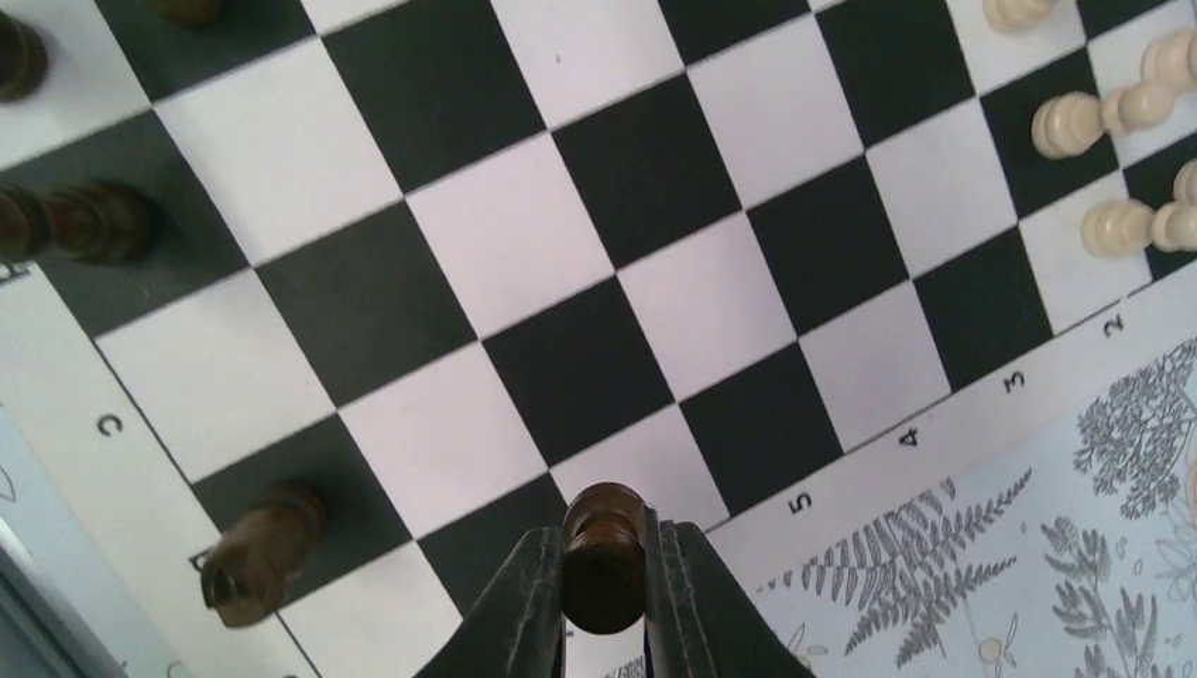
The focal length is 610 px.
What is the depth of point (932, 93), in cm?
16.0
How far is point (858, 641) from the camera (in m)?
0.18
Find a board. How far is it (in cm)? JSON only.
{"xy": [650, 246], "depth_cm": 15.1}
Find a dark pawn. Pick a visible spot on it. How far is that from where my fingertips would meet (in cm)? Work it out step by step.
Where the fingertips would meet: at (613, 560), depth ≈ 9.5 cm
Dark pawn: at (89, 222), depth ≈ 11.3 cm
Forward = object depth − fingertip depth = 11.3 − 9.5 = 1.8 cm
Right of the fingertips ≈ -9.8 cm
Down from the fingertips ≈ -5.7 cm
Distance = √(forward² + right² + down²) = √(1.8² + (-9.8)² + (-5.7)²) = 11.5 cm
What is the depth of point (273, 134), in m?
0.13
